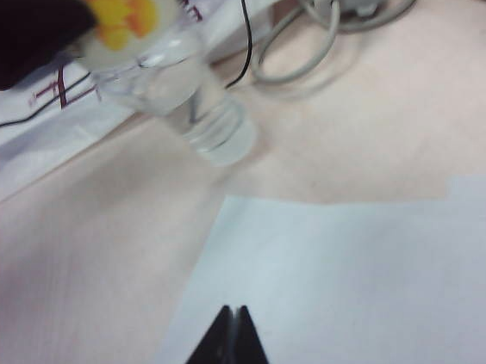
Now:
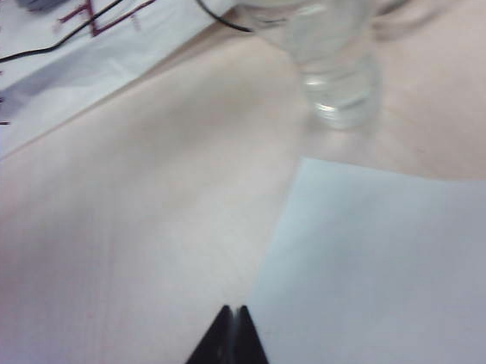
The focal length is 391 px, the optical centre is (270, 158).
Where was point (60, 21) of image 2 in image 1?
[35, 96]
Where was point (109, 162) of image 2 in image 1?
[70, 213]
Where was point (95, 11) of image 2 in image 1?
[65, 86]
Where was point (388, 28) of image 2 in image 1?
[298, 91]
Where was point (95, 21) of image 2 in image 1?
[65, 94]
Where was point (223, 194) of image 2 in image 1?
[162, 232]
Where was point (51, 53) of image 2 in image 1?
[25, 123]
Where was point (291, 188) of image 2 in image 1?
[216, 222]
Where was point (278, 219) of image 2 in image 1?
[203, 249]
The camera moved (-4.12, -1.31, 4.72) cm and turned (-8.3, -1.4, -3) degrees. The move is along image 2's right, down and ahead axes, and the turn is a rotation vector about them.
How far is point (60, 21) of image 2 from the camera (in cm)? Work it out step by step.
Match in image 1: (35, 96)
Lens distortion: small
With the camera's turn undone = (35, 96) rotated by (8.3, 1.4, 3) degrees = (45, 25)
Parallax in x = 45 - 60 = -15 px
Pixels from centre = 45 - 270 = -225 px
Depth = (focal length * move right - pixels from centre * move ahead) / parallax = (391 * (-4.12) - (-225) * 4.72) / (-15) = (-1610.92 - (-1062)) / (-15) = -548.92 / (-15) = 36.6 cm
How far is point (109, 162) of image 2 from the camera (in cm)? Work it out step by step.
Match in image 1: (70, 213)
Lens distortion: small
With the camera's turn undone = (70, 213) rotated by (8.3, 1.4, 3) degrees = (82, 146)
Parallax in x = 82 - 109 = -27 px
Pixels from centre = 82 - 270 = -188 px
Depth = (focal length * move right - pixels from centre * move ahead) / parallax = (391 * (-4.12) - (-188) * 4.72) / (-27) = (-1610.92 - (-887.36)) / (-27) = -723.56 / (-27) = 26.8 cm
